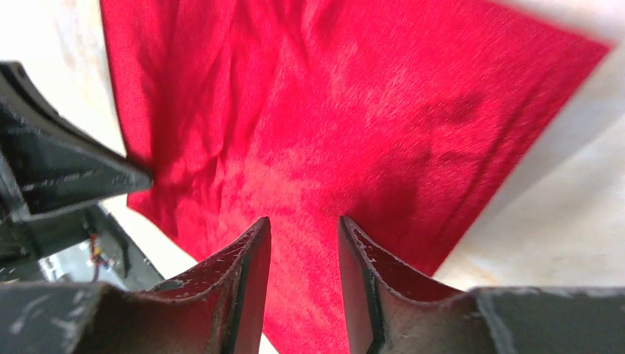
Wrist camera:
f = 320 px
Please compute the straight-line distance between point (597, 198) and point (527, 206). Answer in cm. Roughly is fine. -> Around 2 centimeters.
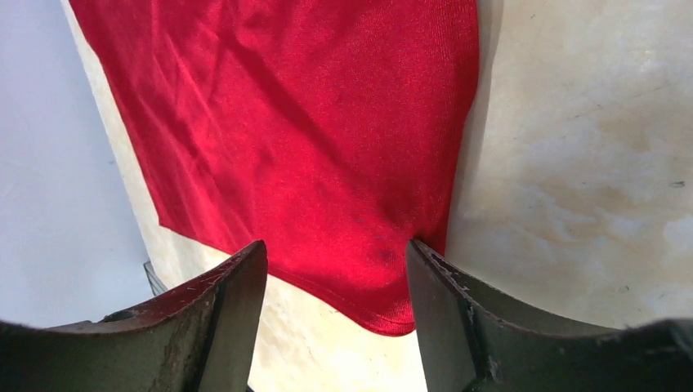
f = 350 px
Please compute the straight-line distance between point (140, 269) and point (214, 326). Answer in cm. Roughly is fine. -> Around 72 centimeters.
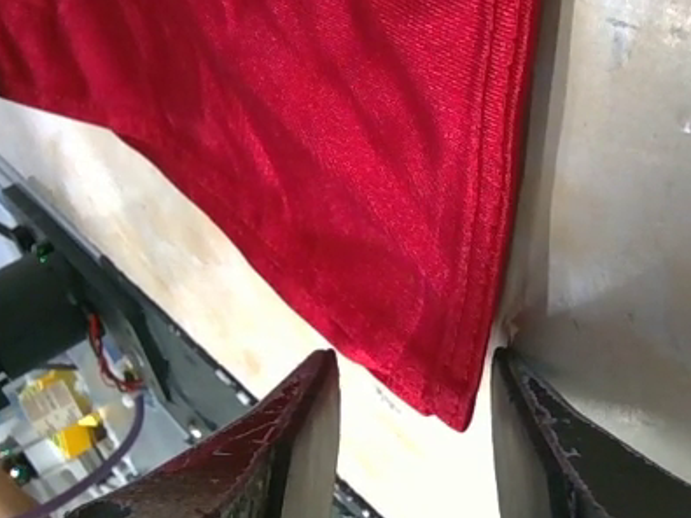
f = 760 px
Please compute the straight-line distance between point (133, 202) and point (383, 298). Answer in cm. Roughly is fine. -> Around 18 centimeters.
